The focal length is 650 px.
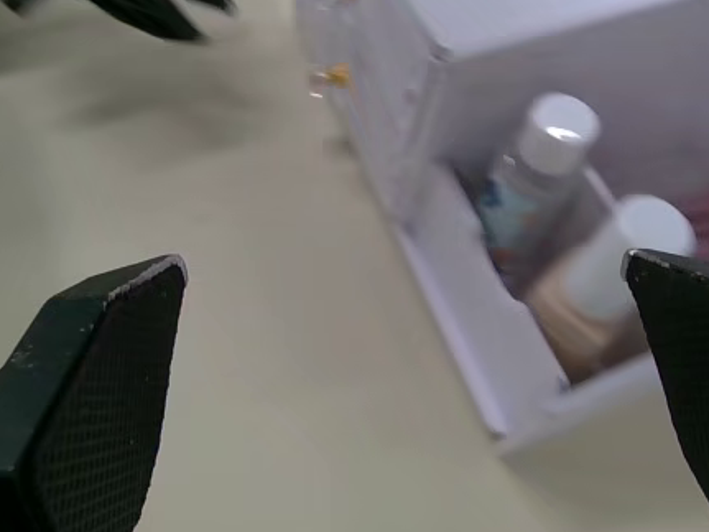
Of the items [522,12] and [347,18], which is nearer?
[522,12]

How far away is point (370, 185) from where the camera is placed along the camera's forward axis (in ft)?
1.08

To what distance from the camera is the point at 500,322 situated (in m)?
0.25

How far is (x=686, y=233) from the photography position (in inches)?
7.48

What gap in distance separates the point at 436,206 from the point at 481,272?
0.125 feet

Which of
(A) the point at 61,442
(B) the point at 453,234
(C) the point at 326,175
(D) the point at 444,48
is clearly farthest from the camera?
(C) the point at 326,175

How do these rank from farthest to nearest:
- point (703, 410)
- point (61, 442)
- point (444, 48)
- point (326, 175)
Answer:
point (326, 175)
point (444, 48)
point (703, 410)
point (61, 442)

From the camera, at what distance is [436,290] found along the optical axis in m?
0.29

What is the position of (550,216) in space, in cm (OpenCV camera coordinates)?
(7.5, -1.9, 24.5)

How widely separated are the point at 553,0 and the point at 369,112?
9.7cm

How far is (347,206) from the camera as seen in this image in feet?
1.07

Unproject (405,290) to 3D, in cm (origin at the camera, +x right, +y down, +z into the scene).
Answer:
(2.5, 1.1, 31.0)

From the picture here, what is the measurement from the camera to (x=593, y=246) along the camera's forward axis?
21.9cm

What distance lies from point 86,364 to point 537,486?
245 millimetres

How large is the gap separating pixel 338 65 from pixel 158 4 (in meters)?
0.09

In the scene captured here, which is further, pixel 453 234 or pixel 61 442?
pixel 453 234

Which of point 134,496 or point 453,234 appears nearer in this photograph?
point 134,496

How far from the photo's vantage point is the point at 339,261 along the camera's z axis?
31.2 cm

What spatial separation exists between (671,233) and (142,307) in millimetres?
164

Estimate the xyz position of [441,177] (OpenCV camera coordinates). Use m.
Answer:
(0.036, -0.037, 0.263)

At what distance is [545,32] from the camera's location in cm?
22.2

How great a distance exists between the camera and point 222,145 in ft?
1.09
